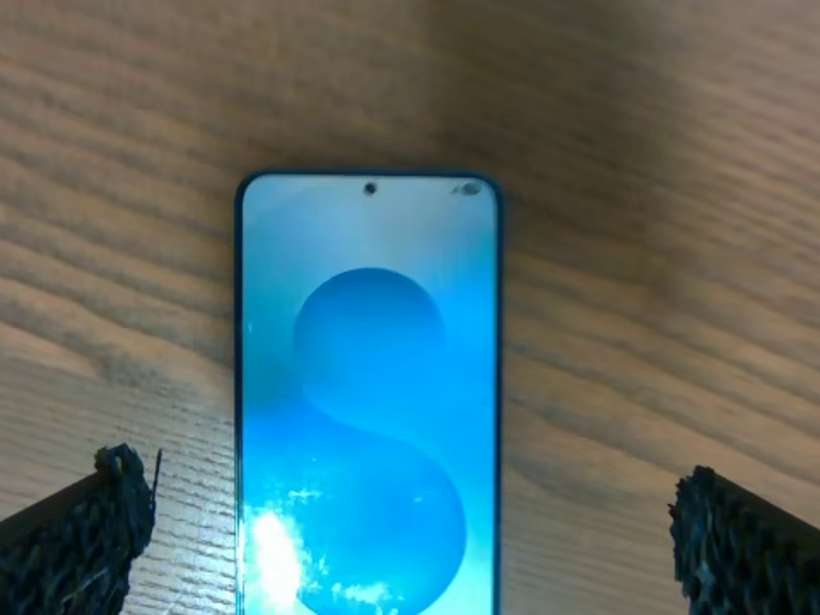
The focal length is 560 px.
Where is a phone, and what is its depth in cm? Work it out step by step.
Position in the image: (371, 263)
Opposite edges: (236, 392), (497, 392)
Size in pixels = 497 − 236 = 261 px
Actual size ≈ 7.3 cm
Distance from the camera = focal length × actual size / size in pixels = 560 × 7.3 / 261 = 15.7 cm
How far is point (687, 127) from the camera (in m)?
0.17
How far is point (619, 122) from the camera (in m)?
0.17
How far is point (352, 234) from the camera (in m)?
0.15
